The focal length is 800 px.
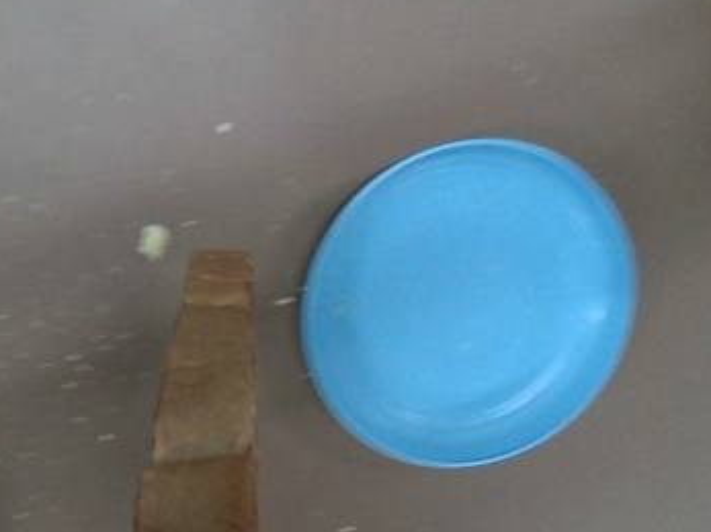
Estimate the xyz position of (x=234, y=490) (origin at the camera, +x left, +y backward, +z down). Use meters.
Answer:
(0.021, -0.134, 0.038)

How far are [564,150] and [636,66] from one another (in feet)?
0.206

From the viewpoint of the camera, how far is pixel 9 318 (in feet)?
1.417

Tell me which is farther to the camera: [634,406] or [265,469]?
[634,406]

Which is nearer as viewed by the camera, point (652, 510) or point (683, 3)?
point (683, 3)

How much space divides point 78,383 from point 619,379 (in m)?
0.343

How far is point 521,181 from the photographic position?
0.477 m

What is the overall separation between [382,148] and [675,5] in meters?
0.189

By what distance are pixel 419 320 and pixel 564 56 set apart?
0.174m

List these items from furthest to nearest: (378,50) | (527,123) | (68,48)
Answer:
(527,123), (378,50), (68,48)

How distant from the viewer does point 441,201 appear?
47.2 cm

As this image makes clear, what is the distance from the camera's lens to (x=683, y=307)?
1.758 ft

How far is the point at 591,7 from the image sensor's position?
47.5 centimetres

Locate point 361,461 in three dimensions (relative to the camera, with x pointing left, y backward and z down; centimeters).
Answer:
(-0.3, -50.7, 12.4)

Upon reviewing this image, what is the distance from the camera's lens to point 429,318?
489 millimetres

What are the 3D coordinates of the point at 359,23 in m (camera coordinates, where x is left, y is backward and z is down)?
(-0.001, -0.444, -0.134)

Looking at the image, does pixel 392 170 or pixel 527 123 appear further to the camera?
pixel 527 123

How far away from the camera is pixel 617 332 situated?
0.504 metres

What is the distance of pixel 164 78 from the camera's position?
0.425 metres

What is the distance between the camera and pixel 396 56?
0.454 meters

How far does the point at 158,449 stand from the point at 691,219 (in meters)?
0.458

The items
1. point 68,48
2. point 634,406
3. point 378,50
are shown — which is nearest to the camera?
point 68,48

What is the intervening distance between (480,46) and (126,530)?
361 millimetres
